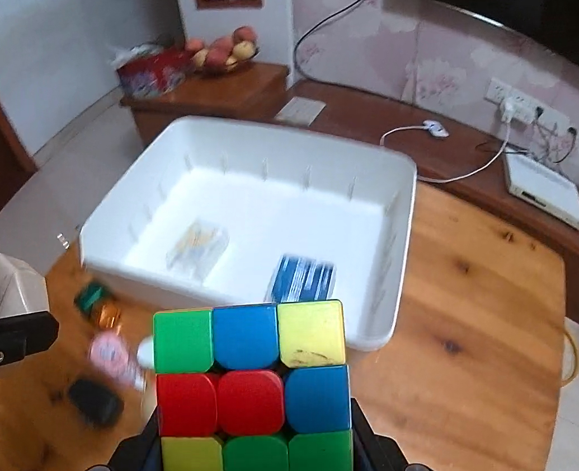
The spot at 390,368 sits 30.9 centimeters from the camera.
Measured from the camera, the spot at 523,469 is 23.4 centimeters away.
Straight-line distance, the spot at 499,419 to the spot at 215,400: 33.6 centimeters.
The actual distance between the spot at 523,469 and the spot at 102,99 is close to 263.6 centimeters.
